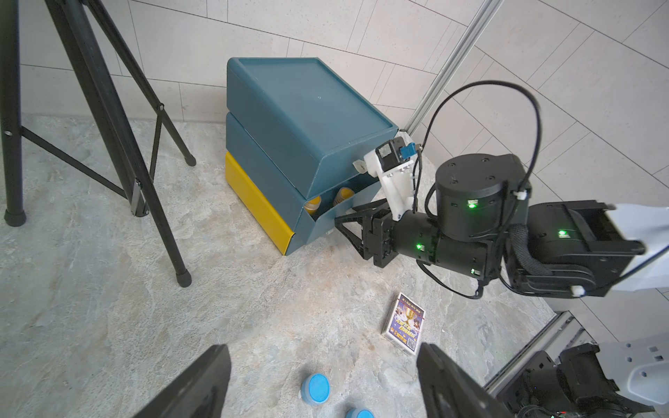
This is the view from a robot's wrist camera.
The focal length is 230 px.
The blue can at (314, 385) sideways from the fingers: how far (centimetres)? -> Roughly 1.3 centimetres to the left.
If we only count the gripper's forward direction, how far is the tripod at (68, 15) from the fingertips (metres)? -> 0.158 metres in the pointing direction.
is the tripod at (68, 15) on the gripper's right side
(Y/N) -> N
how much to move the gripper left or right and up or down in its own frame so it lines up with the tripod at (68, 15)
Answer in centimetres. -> Go 19.0 centimetres to the left and 13.7 centimetres up.
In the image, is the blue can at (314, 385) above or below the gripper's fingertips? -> The blue can at (314, 385) appears below the gripper's fingertips in the image.
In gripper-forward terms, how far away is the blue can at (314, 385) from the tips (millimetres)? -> I'd say 120 millimetres.
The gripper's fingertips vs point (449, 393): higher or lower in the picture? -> In the picture, the gripper's fingertips appear higher than point (449, 393).
